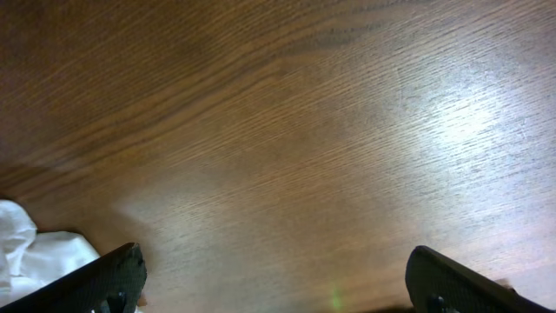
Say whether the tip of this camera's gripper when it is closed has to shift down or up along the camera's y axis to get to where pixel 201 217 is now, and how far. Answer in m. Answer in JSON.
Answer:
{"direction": "down", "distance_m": 0.022}

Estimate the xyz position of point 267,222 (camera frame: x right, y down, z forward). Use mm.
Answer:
(-8, 61, 259)

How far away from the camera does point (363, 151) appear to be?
0.706 ft

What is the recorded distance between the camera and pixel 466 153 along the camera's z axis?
21.3cm

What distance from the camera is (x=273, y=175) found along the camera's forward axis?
0.230m

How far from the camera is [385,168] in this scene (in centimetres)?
22.2

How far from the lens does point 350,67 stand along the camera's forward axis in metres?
0.181

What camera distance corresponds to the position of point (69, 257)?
286 mm

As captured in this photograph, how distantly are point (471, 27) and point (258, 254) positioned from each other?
251mm

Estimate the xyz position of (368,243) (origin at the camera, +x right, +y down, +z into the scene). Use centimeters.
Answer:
(9.0, 8.5, 27.0)

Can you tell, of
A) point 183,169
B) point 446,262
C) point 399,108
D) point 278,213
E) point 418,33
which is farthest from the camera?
point 278,213

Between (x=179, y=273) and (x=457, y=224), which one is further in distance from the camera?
(x=179, y=273)

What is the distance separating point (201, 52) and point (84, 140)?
121 mm

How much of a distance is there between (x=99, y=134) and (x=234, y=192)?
114 mm

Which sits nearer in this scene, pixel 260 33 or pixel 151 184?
pixel 260 33

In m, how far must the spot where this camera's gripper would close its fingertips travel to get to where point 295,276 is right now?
0.229

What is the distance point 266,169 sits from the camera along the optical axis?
227mm

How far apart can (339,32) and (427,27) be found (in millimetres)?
52

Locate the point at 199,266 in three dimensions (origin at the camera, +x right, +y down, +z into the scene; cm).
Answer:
(-8.1, 11.8, 29.9)

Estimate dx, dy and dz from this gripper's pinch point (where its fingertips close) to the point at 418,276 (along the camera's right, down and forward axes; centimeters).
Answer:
(4.5, 0.3, -0.6)

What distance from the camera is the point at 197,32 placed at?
0.566ft

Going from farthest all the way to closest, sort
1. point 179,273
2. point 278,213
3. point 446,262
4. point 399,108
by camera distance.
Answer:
point 179,273
point 278,213
point 399,108
point 446,262

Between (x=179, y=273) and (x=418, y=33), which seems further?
(x=179, y=273)

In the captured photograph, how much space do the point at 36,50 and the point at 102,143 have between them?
72 mm

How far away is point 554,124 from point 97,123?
33.0cm

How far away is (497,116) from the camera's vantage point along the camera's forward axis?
19.6cm

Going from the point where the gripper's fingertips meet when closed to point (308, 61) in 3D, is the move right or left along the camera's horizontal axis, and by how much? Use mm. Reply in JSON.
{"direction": "right", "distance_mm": 22}
